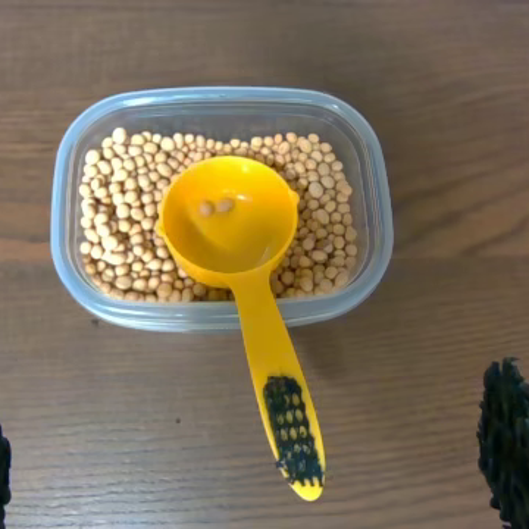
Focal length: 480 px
The yellow plastic long-handled scoop at column 252, row 294 left of the gripper?
Answer: no
How far to go forward till I'm level with the yellow plastic long-handled scoop at column 252, row 294 (millimetres)? No need to be exact.
Answer: 113 millimetres
